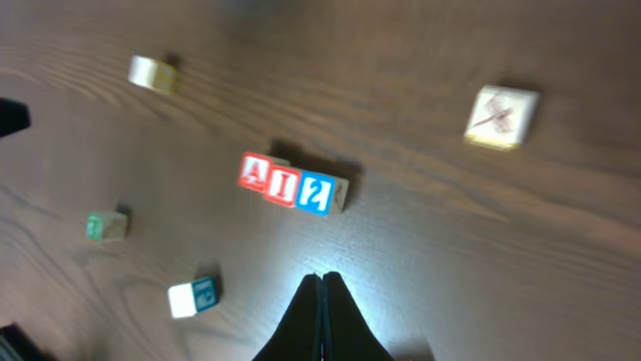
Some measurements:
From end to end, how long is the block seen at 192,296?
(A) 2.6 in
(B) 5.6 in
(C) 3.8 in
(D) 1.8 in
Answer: D
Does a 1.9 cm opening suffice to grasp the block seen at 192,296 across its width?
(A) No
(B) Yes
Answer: A
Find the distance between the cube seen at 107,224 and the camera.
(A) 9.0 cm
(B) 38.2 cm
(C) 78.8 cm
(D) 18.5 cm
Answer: B
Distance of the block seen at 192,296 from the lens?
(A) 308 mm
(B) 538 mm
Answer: A
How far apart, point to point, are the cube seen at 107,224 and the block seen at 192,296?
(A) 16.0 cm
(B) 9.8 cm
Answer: A
